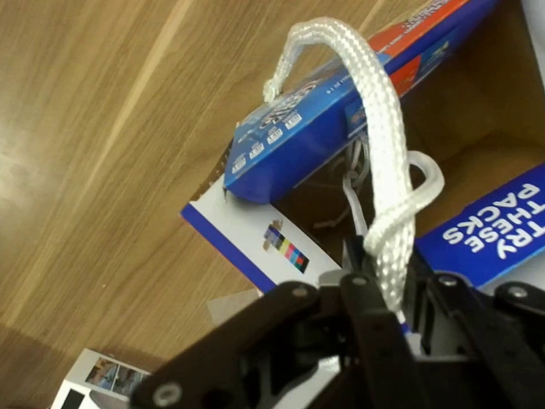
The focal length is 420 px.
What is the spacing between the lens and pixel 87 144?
18.71 inches

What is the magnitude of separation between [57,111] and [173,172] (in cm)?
13.4

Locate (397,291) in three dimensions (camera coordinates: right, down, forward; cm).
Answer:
(4.4, 3.1, 14.4)

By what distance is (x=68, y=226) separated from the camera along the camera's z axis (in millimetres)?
507

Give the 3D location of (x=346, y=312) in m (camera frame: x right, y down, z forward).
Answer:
(0.020, 0.029, 0.110)

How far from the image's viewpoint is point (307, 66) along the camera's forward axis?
44.1 cm

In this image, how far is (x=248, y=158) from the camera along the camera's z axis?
252 millimetres

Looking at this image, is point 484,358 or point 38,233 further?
point 38,233

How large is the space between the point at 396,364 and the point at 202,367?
0.041 metres

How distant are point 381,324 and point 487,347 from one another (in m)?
0.023

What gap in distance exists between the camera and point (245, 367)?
93 millimetres

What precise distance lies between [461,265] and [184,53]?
33.8cm

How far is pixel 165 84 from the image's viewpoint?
45.4 cm

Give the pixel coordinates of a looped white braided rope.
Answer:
[388, 131]

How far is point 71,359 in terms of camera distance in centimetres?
56.9

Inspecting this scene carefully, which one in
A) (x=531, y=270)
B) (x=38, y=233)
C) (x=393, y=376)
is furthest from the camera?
(x=38, y=233)

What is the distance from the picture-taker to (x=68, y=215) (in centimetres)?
50.3

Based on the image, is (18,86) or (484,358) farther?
(18,86)
